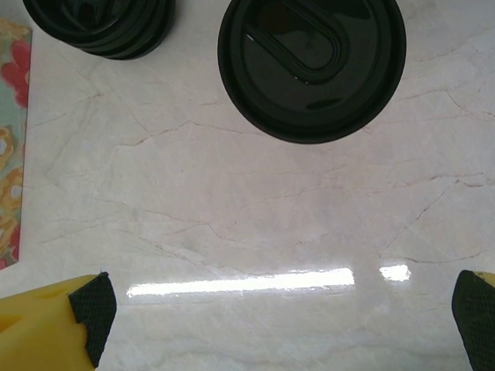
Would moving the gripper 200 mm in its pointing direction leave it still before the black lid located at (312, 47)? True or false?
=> false
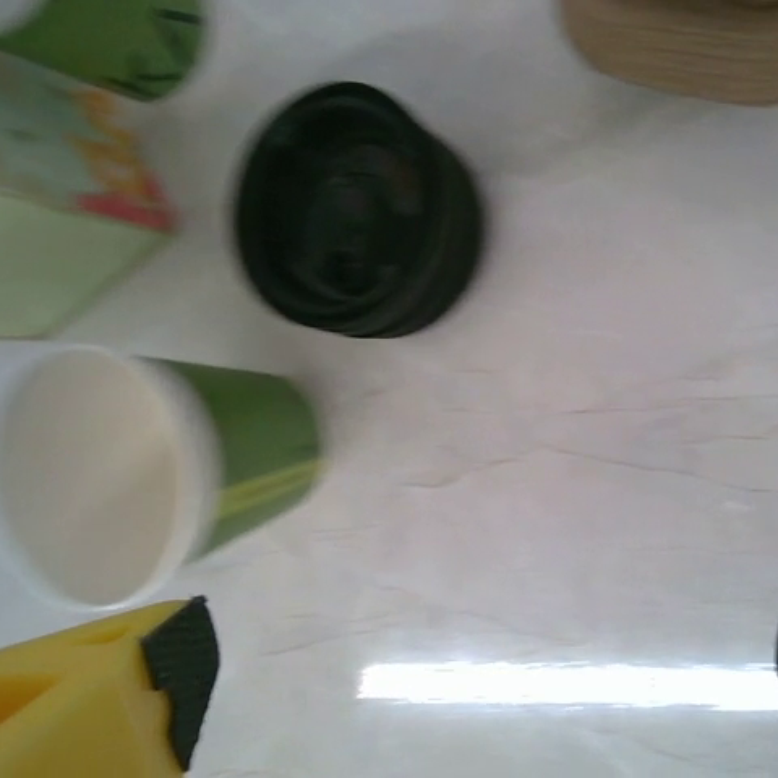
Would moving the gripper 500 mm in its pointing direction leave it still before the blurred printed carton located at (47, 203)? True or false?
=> false
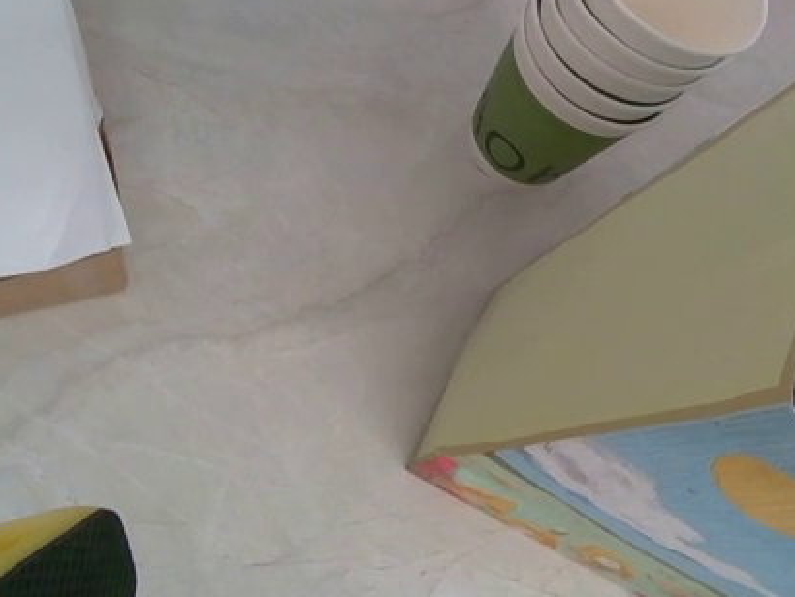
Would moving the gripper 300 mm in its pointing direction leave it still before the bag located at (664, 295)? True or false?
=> false
